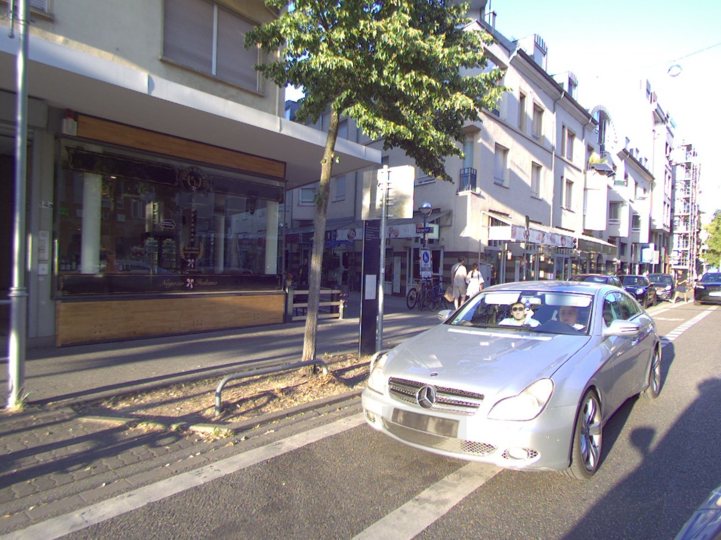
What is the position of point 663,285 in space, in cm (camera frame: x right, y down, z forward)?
(1681, 82, 2529)

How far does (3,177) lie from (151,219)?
900 cm

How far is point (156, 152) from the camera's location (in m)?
8.21

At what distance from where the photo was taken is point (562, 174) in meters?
24.6

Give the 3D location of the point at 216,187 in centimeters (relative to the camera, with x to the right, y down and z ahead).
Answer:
(-288, -160, 912)

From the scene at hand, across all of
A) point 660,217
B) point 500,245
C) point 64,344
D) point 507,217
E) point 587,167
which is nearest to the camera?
point 64,344

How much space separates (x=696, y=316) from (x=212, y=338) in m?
15.4

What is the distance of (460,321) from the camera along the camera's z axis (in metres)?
4.85

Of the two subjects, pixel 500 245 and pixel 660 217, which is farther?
pixel 660 217

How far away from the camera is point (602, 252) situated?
31869 mm

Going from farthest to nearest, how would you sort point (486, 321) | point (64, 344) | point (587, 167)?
1. point (587, 167)
2. point (64, 344)
3. point (486, 321)

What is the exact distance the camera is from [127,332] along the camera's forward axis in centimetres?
797

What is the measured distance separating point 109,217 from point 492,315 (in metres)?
15.7

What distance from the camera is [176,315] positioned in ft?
28.3

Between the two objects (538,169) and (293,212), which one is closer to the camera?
(538,169)

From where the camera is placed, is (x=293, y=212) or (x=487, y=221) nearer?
(x=487, y=221)

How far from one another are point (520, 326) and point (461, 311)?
901 millimetres

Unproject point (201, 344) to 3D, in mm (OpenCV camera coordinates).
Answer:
(-2726, 1238, 7810)

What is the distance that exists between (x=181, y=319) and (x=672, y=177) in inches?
2060

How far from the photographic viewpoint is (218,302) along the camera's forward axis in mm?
9266

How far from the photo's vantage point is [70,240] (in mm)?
16173

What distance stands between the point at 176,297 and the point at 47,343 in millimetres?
2127

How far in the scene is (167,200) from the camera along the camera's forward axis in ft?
59.0
